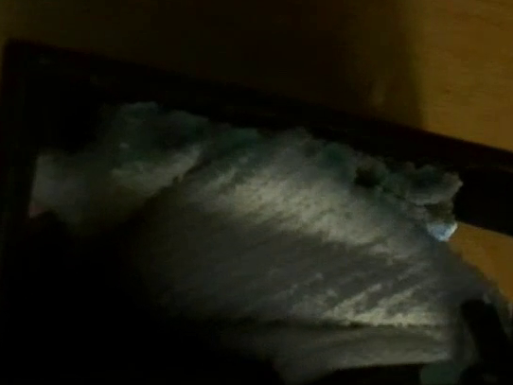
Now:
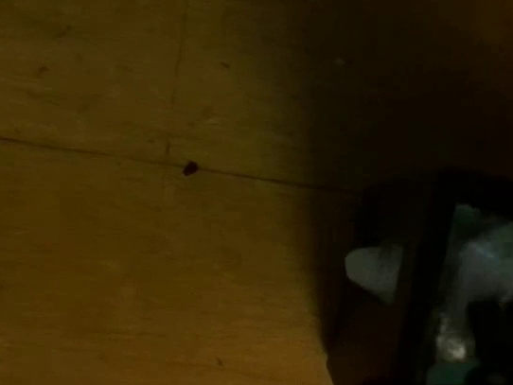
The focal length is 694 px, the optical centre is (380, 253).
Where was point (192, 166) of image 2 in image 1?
out of view
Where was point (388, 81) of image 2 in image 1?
out of view
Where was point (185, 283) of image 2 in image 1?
out of view
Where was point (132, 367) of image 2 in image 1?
out of view
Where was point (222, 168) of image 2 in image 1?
out of view
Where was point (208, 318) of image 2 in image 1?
out of view
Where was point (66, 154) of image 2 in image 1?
out of view
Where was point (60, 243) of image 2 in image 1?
out of view
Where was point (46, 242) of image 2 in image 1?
out of view
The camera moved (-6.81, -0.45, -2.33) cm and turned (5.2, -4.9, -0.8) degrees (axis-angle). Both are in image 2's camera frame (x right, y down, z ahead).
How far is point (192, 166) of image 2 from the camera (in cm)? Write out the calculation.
Match in image 1: out of view, so can't triangulate
Depth ≈ 28.7 cm
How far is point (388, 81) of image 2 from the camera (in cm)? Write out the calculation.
Match in image 1: out of view, so can't triangulate
Depth ≈ 29.8 cm
